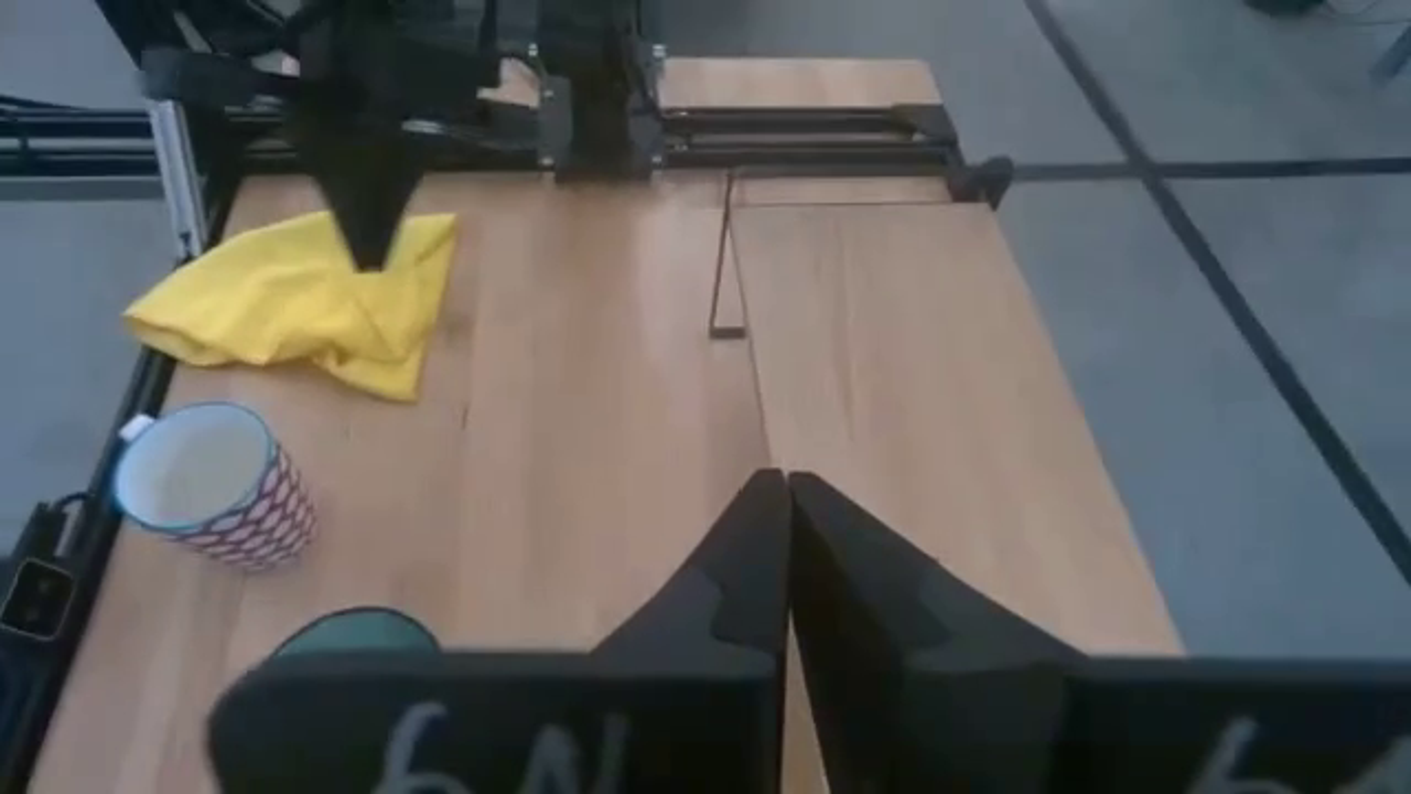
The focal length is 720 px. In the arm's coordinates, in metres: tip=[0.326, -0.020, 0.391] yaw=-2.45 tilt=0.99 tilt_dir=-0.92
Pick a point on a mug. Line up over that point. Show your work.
Mug: pixel (208, 484)
Where the gripper would land: below the picture
Gap right in the picture ≈ -0.279 m
Gap up in the picture ≈ 0.151 m
Picture right, in the arm's axes = (cos(yaw), sin(yaw)) = (cos(-2.45), sin(-2.45)) = (-0.770, -0.638)
Picture up, in the arm's axes = (-sin(yaw), cos(yaw)) = (0.638, -0.770)
Move = gap right * picture right + gap up * picture up = -0.279 * (-0.770, -0.638) + 0.151 * (0.638, -0.770) = (0.311, 0.062) m
Goal = tip + move = (0.326, -0.020) + (0.311, 0.062) = (0.637, 0.042) m
Distance to move = sqrt(0.311^2 + 0.062^2) = 0.317 m
Lined up before the move (within 0.02 m)? 0.317 >= 0.02, so no
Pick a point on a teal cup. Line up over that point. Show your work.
Teal cup: pixel (364, 627)
Where the gripper would land: below the picture
Gap right in the picture ≈ -0.148 m
Gap up in the picture ≈ 0.055 m
Picture right, in the arm's axes = (cos(yaw), sin(yaw)) = (cos(-2.45), sin(-2.45)) = (-0.770, -0.638)
Picture up, in the arm's axes = (-sin(yaw), cos(yaw)) = (0.638, -0.770)
Move = gap right * picture right + gap up * picture up = -0.148 * (-0.770, -0.638) + 0.055 * (0.638, -0.770) = (0.149, 0.052) m
Goal = tip + move = (0.326, -0.020) + (0.149, 0.052) = (0.475, 0.032) m
Distance to move = sqrt(0.149^2 + 0.052^2) = 0.158 m
Lined up before the move (within 0.02 m)? 0.158 >= 0.02, so no
